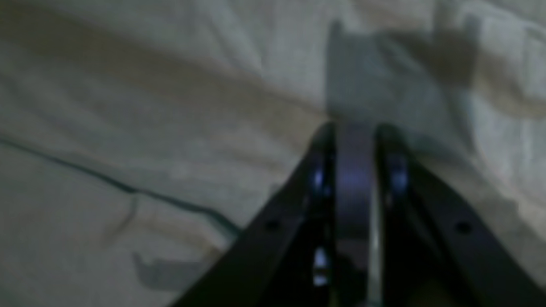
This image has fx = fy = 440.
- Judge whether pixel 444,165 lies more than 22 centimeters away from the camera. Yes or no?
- no
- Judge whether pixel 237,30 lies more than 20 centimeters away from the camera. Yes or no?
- no
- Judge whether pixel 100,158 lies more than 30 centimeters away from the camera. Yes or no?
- no
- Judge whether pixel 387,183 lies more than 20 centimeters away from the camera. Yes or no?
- no
